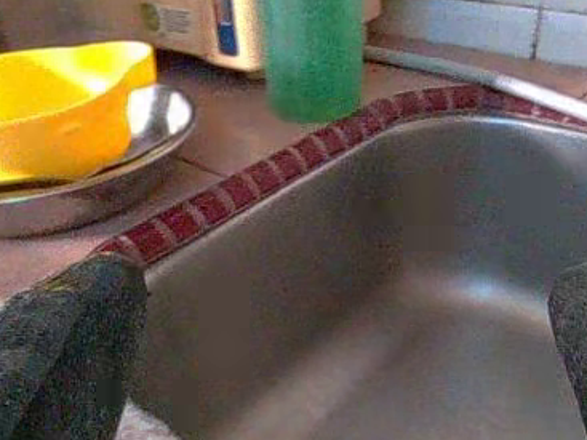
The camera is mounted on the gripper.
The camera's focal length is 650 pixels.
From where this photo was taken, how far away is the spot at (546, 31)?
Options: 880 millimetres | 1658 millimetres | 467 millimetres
467 millimetres

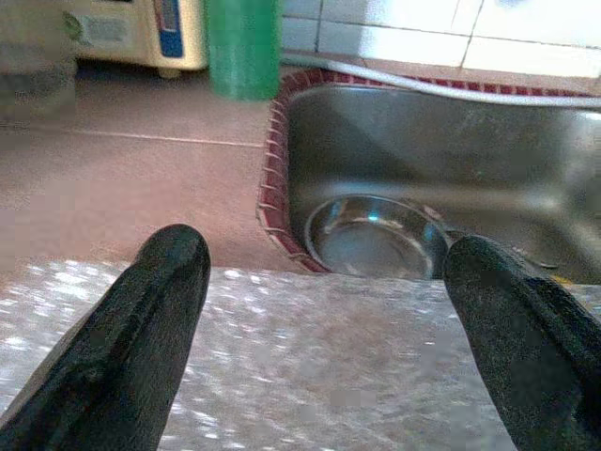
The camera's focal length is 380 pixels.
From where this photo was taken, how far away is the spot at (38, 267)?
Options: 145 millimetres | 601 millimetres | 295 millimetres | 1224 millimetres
145 millimetres

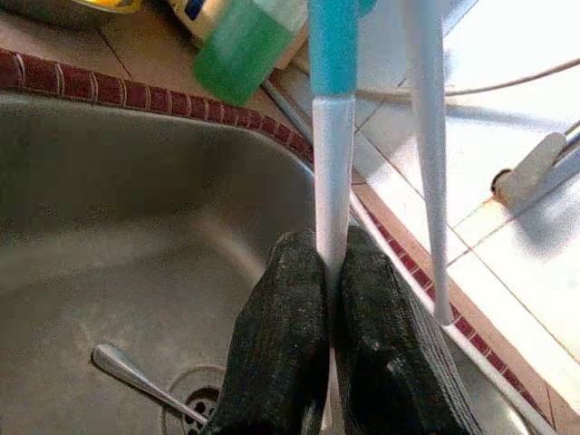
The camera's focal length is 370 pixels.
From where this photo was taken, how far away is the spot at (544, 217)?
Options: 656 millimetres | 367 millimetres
367 millimetres

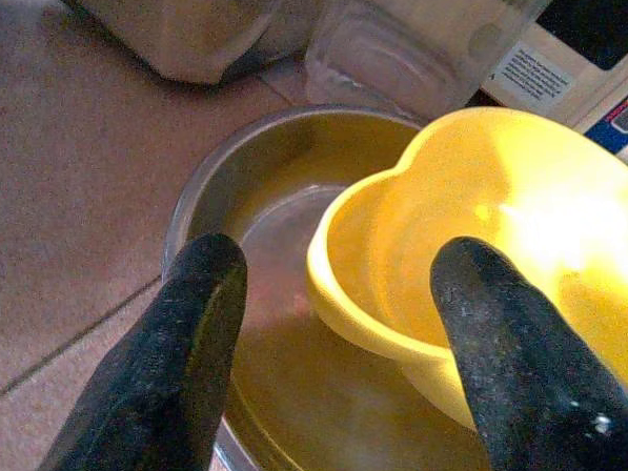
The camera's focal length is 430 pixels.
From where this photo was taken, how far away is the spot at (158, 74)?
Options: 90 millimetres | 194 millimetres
194 millimetres

